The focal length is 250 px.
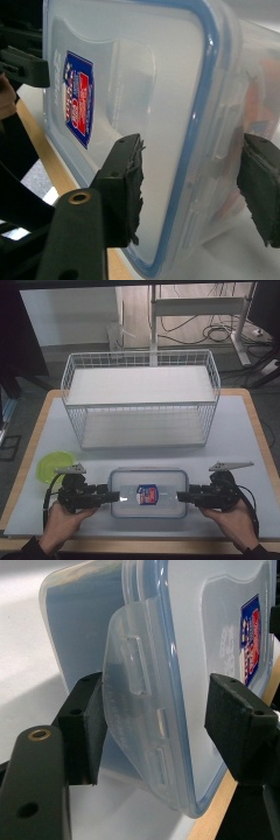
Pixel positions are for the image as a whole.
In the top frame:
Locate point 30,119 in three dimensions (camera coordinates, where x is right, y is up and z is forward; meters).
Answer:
(-0.160, 0.030, 0.395)

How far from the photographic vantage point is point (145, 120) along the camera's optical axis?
121 millimetres

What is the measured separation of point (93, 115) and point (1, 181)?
35.0 cm

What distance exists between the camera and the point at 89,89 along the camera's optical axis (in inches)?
7.25

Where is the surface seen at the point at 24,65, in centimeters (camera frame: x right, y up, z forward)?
(-9.1, 5.8, 21.0)

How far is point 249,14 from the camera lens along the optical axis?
0.232m

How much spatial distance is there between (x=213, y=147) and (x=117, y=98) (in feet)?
0.265

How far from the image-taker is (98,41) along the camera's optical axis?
0.165 m

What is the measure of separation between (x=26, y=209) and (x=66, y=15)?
40.9 cm

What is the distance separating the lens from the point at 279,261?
13.0 cm

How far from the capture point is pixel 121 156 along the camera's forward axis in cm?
8.3

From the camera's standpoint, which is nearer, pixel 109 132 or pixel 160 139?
pixel 160 139

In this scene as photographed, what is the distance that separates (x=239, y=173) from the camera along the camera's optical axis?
9.7 cm

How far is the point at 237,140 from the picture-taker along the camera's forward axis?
0.095 meters

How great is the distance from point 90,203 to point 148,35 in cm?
7.4

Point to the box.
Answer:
[167, 117]

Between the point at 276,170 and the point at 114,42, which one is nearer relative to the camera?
the point at 276,170

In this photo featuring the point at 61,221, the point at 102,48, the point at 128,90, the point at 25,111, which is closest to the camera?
the point at 61,221
